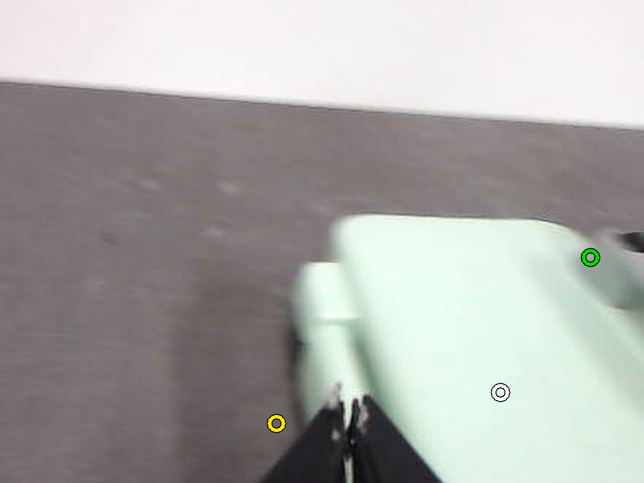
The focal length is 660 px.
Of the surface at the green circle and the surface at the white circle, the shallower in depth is the surface at the white circle.
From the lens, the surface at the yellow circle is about 0.366m away.
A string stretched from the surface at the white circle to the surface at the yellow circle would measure 0.135m.
